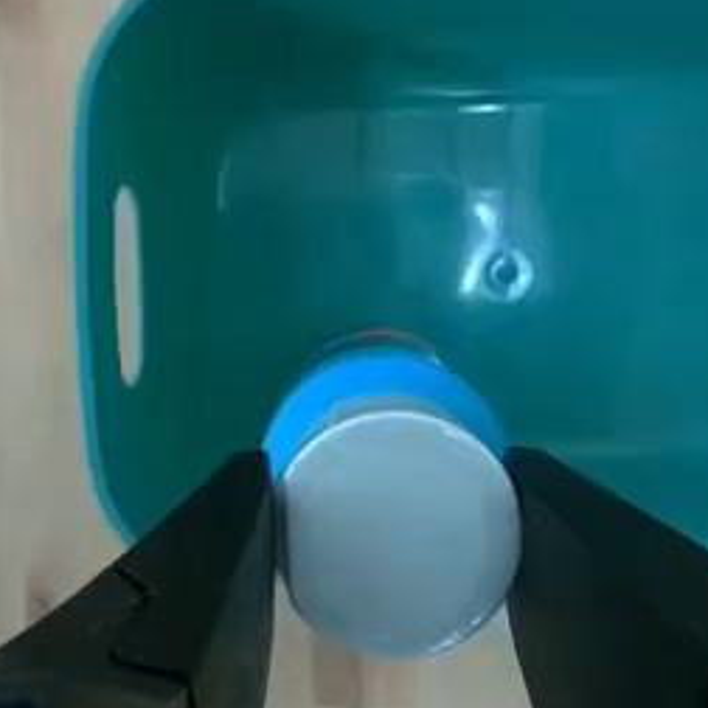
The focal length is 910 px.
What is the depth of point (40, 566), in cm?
20.4
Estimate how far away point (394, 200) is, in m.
0.194
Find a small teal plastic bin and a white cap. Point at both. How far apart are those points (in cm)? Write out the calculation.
Small teal plastic bin: at (591, 153), depth: about 19.3 cm
White cap: at (397, 487), depth: about 9.4 cm
Difference across the image: about 7.4 cm
Depth difference = 19.3 - 9.4 = 9.9 cm
Distance = sqrt(difference across the image^2 + depth difference^2) = sqrt(7.4^2 + 9.9^2) = 12.4 cm
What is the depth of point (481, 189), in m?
0.194
